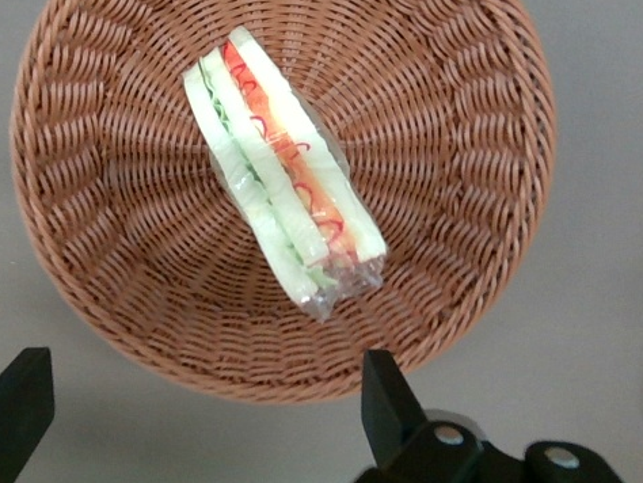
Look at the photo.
how about the sandwich, up or down from the gripper axis in the gripper cam?

up

How much more forward travel do the fingers need to be level with the sandwich? Say it as you would aloud.

eighty-six millimetres

my fingertips and the basket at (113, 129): how far apart? Say it as you would aloud.

one hundred ninety-seven millimetres

Looking at the gripper, is the sandwich off to its left or its right?

right

